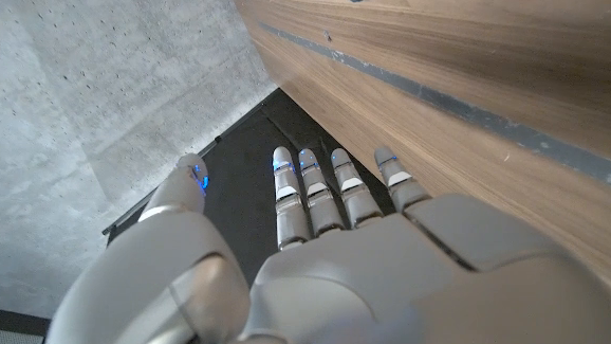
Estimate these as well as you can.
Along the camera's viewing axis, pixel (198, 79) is 36 inches out.
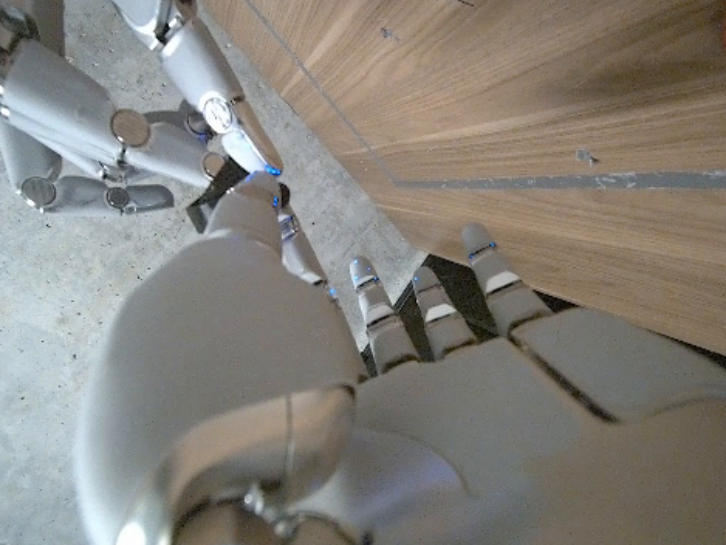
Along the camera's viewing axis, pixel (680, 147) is 10 inches out.
